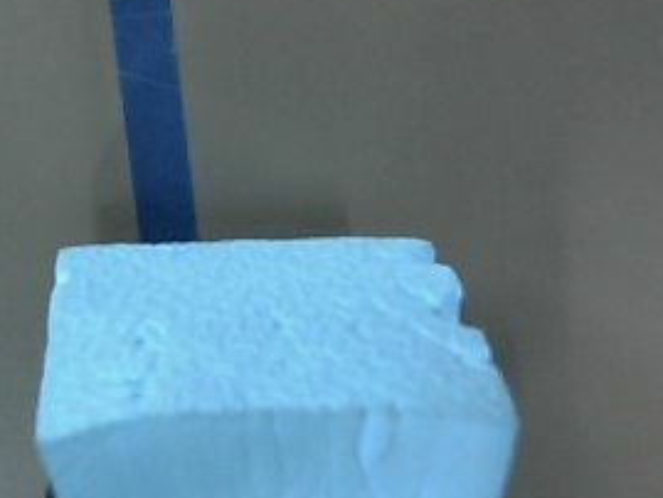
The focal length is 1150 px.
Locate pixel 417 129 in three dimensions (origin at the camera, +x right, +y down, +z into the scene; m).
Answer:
(0.014, -0.020, 0.191)

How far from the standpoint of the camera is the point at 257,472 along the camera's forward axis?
13.5cm

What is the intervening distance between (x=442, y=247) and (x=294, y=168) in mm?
28

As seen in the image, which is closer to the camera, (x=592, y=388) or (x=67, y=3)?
(x=67, y=3)

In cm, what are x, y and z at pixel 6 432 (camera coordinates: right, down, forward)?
(-5.7, 3.3, 20.2)

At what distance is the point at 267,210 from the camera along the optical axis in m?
0.193

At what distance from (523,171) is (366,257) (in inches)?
1.60

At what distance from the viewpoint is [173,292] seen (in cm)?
15.3

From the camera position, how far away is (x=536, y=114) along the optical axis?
0.192 m

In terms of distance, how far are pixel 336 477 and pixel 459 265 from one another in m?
0.070

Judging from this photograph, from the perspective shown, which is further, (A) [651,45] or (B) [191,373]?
(A) [651,45]

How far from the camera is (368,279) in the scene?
16.1cm

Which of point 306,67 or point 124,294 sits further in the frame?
point 306,67

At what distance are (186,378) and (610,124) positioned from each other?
9.2 centimetres

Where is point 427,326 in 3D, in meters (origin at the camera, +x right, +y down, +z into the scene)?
(0.012, 0.010, 0.150)

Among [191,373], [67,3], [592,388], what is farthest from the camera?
[592,388]

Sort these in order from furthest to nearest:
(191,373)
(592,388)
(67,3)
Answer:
(592,388), (67,3), (191,373)

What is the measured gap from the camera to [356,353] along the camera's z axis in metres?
0.143

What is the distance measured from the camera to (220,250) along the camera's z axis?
16.6 cm

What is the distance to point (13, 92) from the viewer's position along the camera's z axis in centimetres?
18.2

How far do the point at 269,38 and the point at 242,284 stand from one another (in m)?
0.047

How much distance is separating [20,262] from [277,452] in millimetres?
77

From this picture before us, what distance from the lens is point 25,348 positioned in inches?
7.75
